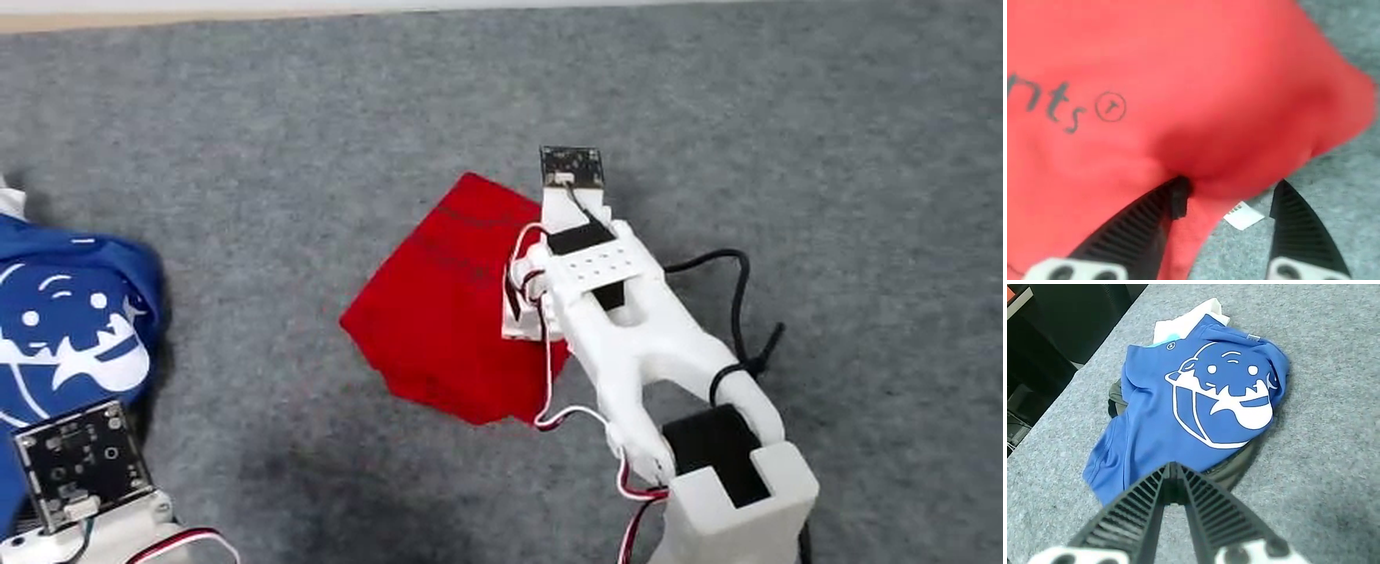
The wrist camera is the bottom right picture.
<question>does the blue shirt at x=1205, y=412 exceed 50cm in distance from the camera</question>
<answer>No</answer>
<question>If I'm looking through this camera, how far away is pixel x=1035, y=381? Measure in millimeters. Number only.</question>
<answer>1008</answer>
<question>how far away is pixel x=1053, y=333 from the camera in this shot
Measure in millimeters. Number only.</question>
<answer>849</answer>
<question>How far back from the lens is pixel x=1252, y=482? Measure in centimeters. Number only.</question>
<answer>26.1</answer>
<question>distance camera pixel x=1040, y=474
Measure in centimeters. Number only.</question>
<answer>37.8</answer>
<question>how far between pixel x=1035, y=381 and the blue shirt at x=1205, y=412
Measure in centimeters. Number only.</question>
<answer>97.6</answer>
